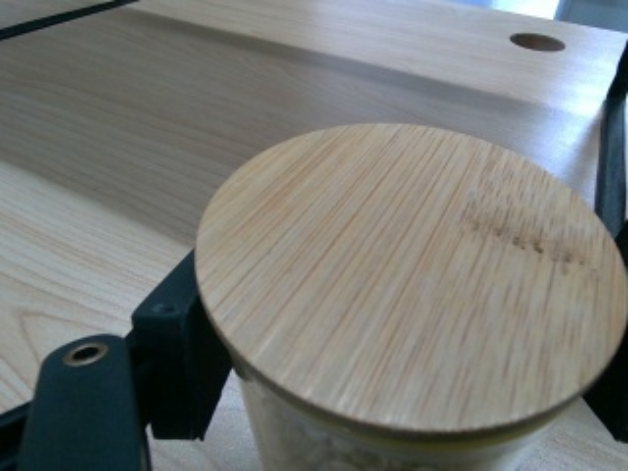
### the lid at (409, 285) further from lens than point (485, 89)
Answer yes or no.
no

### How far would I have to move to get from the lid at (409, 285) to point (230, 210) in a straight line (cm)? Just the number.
2.7

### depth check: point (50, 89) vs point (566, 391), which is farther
point (50, 89)

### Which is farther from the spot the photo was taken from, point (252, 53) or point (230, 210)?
point (252, 53)

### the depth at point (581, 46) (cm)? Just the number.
37.3

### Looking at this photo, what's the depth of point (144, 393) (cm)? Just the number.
6.9

